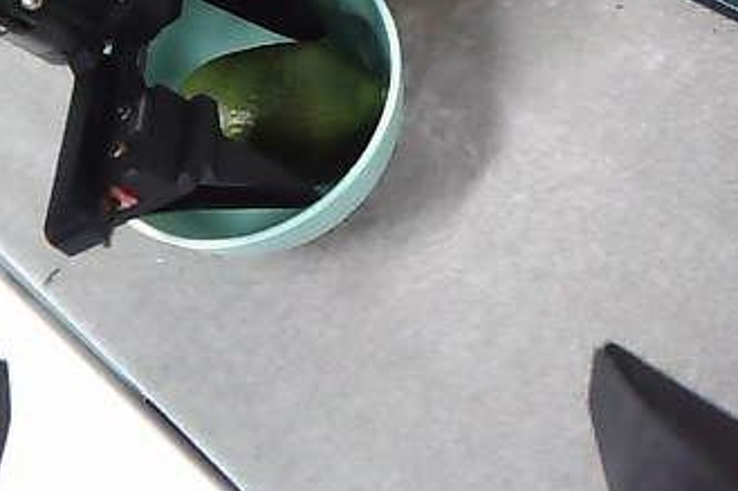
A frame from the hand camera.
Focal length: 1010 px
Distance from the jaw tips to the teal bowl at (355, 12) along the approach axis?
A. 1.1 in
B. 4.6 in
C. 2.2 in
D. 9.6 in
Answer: D
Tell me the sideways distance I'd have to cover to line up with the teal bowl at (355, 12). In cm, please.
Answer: 1.9 cm to the right.
